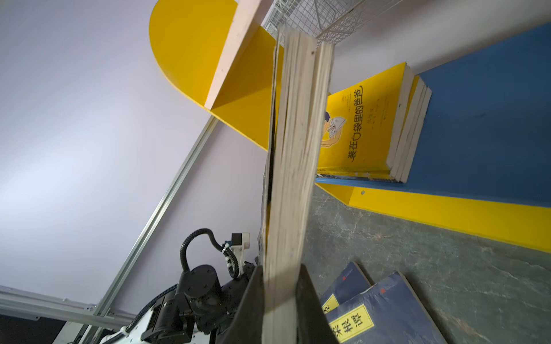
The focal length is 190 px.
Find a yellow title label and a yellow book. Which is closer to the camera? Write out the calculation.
Yellow title label: pixel (354, 323), depth ~ 33.2 cm
Yellow book: pixel (366, 111), depth ~ 28.3 cm
Depths: 28.3 < 33.2
Answer: yellow book
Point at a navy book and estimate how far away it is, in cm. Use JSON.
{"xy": [385, 316], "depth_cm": 30.7}
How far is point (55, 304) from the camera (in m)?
0.571
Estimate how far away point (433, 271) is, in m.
0.306
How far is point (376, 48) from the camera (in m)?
0.506
